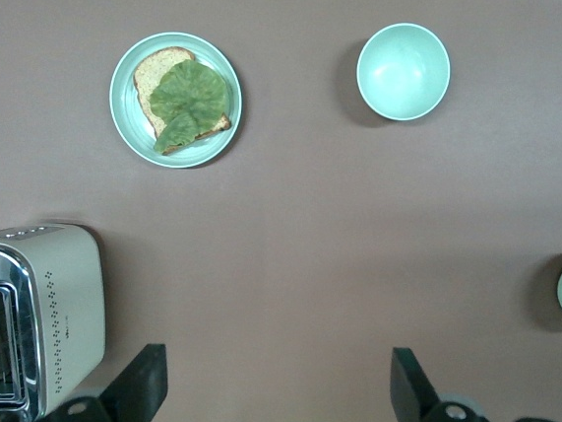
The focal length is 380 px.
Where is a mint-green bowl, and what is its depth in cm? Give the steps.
Location: (404, 67)
Edge pixels: (403, 23), (403, 119)
Size in pixels = 119 - 23 = 96 px
True size ≈ 13.5 cm
Depth = focal length * true size / size in pixels = 380 * 13.5 / 96 = 53.4 cm
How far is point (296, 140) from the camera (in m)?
0.610
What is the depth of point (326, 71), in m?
0.596
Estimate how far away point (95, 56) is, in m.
0.586
